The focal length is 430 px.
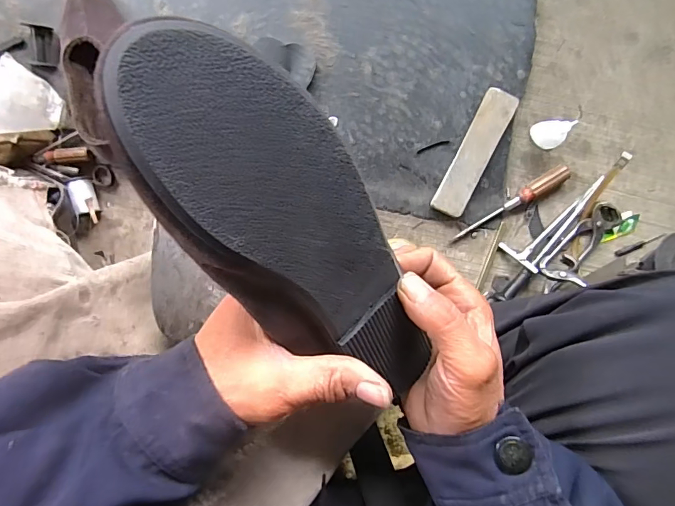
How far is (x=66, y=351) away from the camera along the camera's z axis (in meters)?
0.265

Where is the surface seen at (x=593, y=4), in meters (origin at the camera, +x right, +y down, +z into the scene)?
(0.357, -0.347, 0.603)

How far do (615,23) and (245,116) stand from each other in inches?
26.26

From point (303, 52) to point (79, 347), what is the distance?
0.493 m

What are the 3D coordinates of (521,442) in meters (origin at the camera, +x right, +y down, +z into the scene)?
(0.104, 0.108, 0.245)

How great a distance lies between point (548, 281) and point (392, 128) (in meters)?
0.313

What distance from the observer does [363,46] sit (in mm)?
612

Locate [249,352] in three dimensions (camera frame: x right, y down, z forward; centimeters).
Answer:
(-4.6, 5.2, 22.5)

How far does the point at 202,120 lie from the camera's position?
0.166 metres

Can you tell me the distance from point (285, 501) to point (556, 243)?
0.528m

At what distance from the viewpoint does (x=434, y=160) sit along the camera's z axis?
63.1cm

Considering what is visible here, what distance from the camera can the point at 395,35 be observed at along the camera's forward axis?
0.610m

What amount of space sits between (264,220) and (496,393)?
0.535 feet

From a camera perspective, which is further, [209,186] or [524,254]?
[524,254]

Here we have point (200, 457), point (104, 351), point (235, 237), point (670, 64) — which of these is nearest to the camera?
point (235, 237)

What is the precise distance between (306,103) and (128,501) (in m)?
0.205

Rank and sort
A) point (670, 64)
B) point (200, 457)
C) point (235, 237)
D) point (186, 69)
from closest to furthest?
point (186, 69) → point (235, 237) → point (200, 457) → point (670, 64)

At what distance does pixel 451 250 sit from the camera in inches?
25.71

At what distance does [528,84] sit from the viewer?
627 mm

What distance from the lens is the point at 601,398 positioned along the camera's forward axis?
263 millimetres

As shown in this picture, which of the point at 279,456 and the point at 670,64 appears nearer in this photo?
the point at 279,456

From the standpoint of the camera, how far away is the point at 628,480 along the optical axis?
255 mm

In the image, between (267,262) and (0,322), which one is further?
(0,322)
